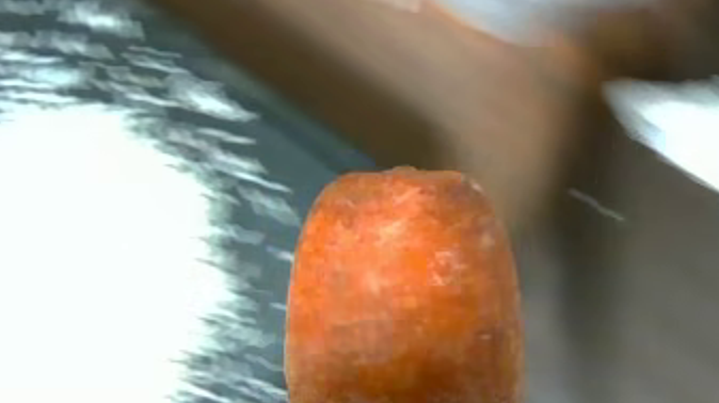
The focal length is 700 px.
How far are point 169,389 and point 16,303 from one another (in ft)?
0.202

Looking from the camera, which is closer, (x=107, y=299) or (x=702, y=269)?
(x=702, y=269)

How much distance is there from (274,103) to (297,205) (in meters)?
0.035

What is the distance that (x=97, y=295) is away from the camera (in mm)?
239

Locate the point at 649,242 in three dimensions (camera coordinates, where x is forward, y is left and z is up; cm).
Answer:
(22.0, -9.5, -1.3)

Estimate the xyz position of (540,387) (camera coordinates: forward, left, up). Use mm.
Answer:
(223, -60, -61)

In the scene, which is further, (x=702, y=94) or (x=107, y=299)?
(x=107, y=299)

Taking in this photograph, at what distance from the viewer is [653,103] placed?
21.9 cm

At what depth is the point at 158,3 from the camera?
243 millimetres

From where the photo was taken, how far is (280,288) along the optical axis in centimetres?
23.3

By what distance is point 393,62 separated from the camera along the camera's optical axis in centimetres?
23.3

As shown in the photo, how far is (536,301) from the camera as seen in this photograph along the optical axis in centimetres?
22.4

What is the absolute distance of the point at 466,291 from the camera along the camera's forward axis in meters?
0.073

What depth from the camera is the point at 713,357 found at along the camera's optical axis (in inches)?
8.51

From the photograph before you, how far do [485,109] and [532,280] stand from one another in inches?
2.29

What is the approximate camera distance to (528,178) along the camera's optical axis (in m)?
0.226

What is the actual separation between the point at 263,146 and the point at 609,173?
114mm

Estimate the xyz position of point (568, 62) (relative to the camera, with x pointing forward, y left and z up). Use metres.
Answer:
(0.225, -0.069, 0.045)

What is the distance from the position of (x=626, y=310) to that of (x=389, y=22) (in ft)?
0.403

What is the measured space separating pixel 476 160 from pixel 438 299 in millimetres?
162
